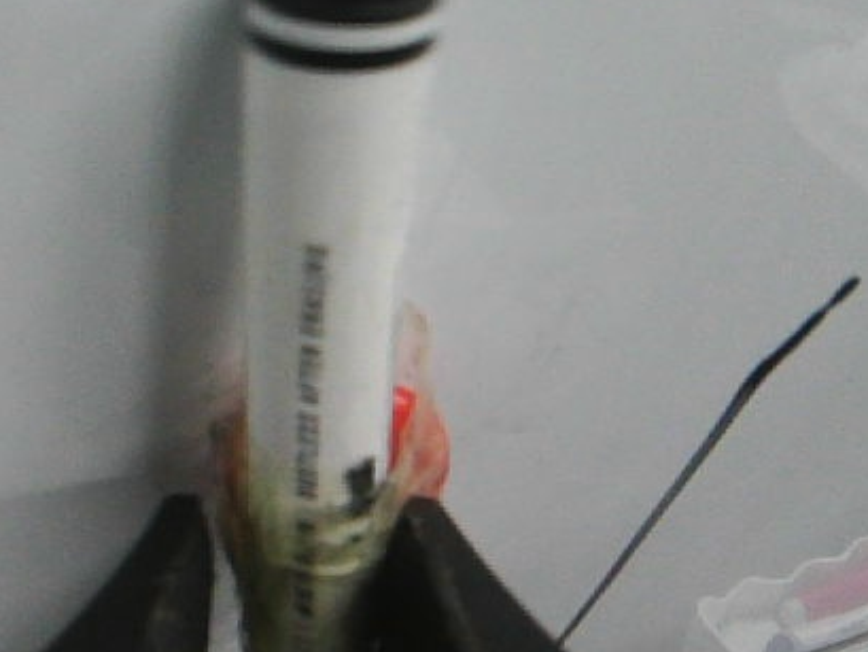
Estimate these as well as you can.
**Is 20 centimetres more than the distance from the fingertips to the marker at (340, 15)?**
yes

